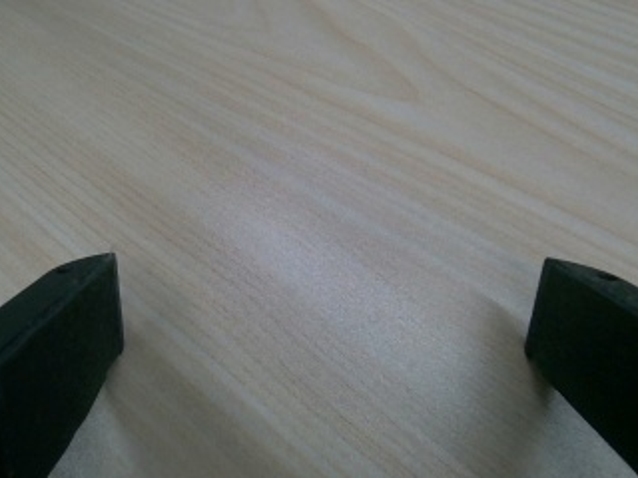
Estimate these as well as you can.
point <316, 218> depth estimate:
115 mm
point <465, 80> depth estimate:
142 mm
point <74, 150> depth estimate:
120 mm
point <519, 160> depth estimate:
129 mm
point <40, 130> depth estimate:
122 mm
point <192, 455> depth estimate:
87 mm
